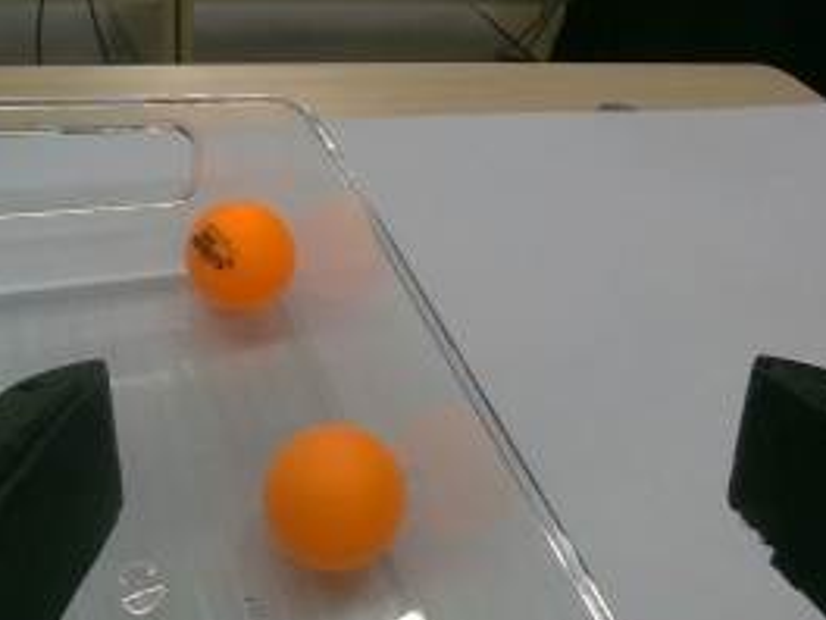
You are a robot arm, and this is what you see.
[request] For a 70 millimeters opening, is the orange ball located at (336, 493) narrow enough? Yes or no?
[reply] yes
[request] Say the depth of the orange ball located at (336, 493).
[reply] 18.1 centimeters
